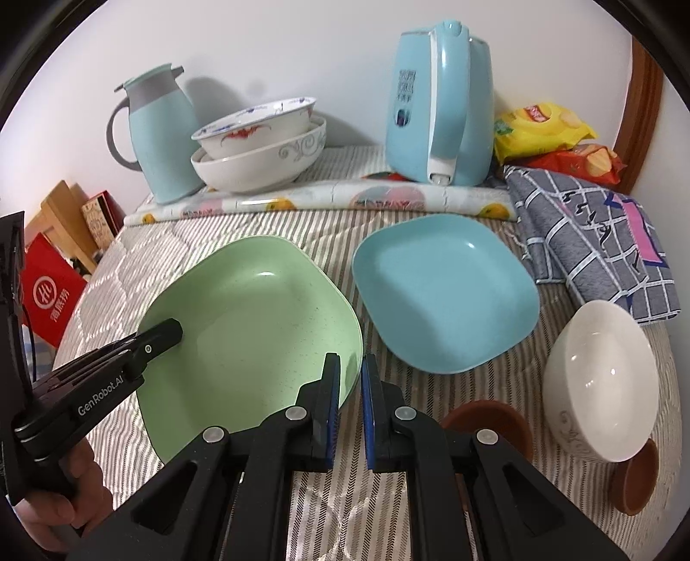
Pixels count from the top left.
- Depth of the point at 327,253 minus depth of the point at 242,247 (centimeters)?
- 8.0 centimeters
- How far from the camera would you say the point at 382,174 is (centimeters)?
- 33.6 centimeters
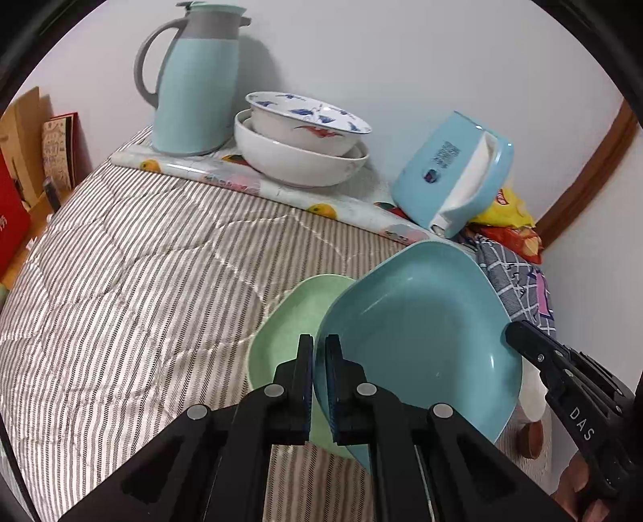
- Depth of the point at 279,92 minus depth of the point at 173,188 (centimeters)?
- 6.9 centimeters
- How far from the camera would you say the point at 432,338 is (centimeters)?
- 14.8 centimeters
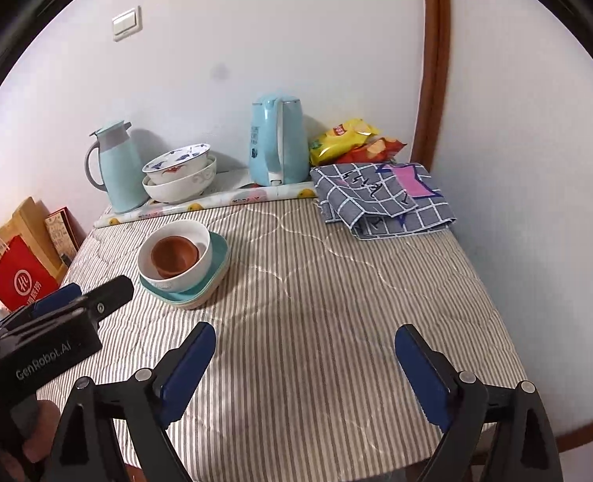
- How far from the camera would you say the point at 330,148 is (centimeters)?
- 54.7 centimeters
